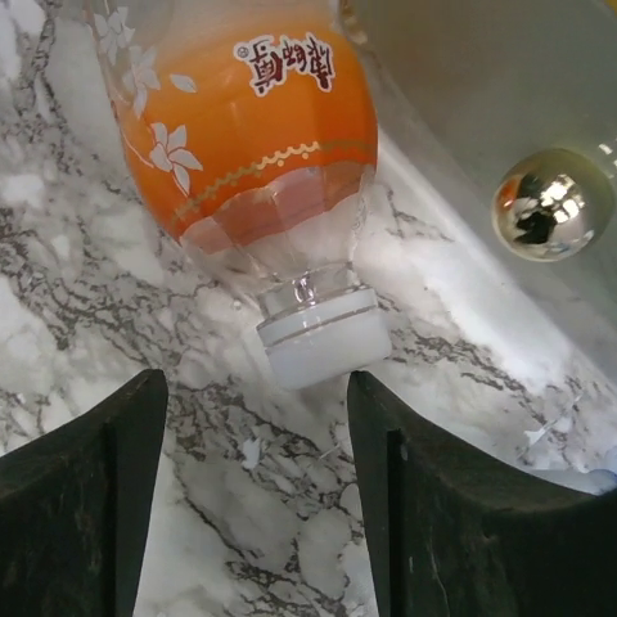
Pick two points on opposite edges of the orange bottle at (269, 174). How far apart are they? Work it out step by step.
Real size ~ 5.4 cm
Endpoints: (149, 208), (376, 145)
Size in pixels = sqrt((376 - 149)**2 + (208 - 145)**2) = 236 px
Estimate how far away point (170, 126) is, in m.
0.119
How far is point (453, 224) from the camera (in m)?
0.175
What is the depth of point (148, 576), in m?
0.168
